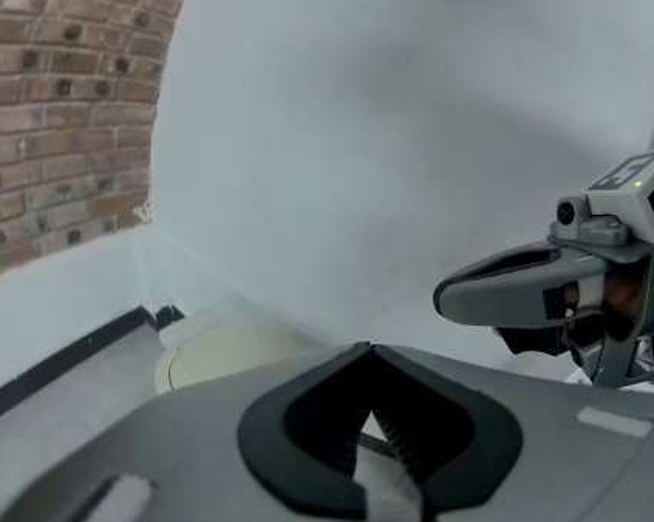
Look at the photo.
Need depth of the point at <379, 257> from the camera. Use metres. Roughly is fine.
0.38 m
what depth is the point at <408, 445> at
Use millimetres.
83 mm
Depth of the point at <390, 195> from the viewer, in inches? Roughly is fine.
13 in
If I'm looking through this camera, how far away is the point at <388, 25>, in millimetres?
224 mm
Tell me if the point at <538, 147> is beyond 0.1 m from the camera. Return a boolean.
true
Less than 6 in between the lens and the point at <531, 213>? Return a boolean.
false
